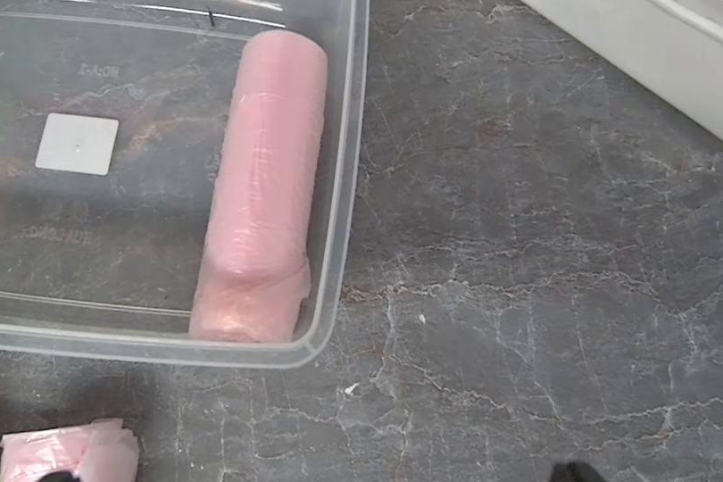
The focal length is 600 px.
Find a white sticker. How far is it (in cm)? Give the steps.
Position in the image: (77, 143)
Opposite edges: (41, 139), (114, 148)
Size in pixels = √((114 - 41)² + (148 - 139)²) = 74 px
Physical size ≈ 4.1 cm
Depth = focal length · physical size / size in pixels = 600 · 4.1 / 74 = 33.2 cm
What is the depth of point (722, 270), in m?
0.309
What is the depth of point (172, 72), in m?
0.347
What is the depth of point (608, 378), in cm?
29.3
